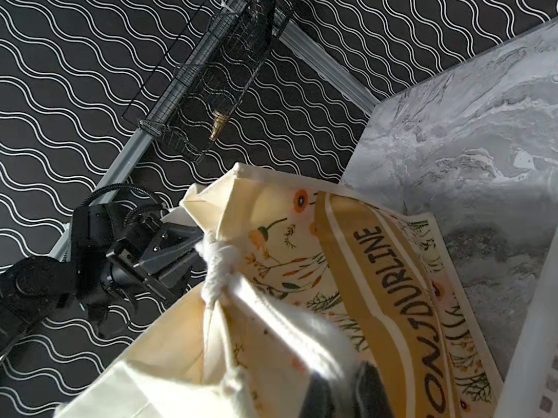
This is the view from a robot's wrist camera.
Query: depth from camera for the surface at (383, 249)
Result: 30.1 centimeters.
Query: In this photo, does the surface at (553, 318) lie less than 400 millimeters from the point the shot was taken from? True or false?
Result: True.
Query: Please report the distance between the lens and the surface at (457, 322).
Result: 30.6 centimeters.
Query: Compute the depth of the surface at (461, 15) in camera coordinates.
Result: 52.7 centimeters.
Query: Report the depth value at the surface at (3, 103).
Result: 66.9 centimeters.
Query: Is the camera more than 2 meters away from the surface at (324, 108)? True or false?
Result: False.
